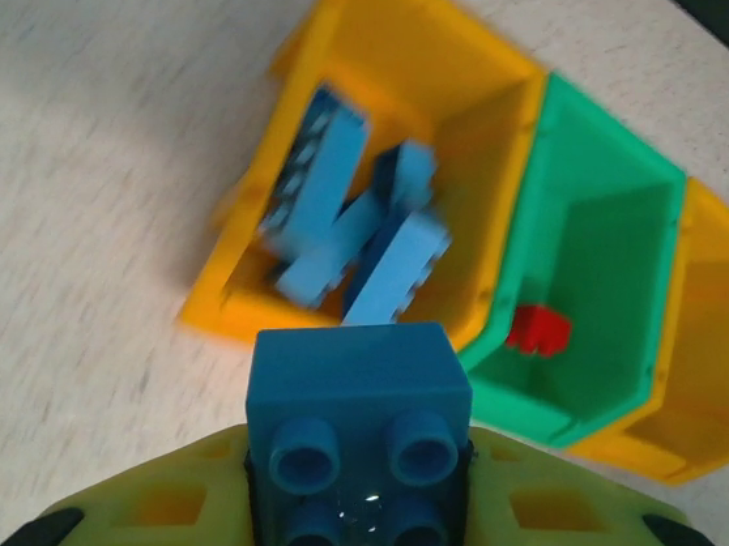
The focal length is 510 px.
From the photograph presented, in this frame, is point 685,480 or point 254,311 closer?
point 254,311

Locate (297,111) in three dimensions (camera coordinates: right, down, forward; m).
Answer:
(-0.026, -0.063, 0.196)

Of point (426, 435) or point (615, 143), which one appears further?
point (615, 143)

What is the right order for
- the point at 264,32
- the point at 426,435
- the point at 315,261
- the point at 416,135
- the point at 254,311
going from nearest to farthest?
the point at 426,435 → the point at 254,311 → the point at 315,261 → the point at 264,32 → the point at 416,135

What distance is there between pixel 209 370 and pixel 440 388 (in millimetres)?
201

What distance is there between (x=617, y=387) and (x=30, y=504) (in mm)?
297

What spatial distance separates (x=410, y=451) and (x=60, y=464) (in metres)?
0.210

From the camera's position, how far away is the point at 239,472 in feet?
0.236

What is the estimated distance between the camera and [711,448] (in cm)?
34.4

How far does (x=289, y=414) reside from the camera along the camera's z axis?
7.1 cm

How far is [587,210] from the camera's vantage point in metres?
0.352

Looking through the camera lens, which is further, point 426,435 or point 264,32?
point 264,32

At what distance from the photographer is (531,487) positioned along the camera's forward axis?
0.071m

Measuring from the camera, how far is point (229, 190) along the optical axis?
259 mm

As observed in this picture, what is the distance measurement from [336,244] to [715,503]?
42.2 cm

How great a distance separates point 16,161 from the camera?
0.216 metres

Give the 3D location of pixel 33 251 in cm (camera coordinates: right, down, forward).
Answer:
(-14.5, -0.9, 21.8)

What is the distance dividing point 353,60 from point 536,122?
0.346ft

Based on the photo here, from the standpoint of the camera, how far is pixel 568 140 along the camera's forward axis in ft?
0.966

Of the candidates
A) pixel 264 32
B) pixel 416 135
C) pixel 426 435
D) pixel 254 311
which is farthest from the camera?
pixel 416 135

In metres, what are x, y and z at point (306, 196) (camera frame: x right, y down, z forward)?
(-0.025, -0.033, 0.216)

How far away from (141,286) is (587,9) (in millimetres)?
382

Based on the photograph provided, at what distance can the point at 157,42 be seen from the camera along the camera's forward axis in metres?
0.246
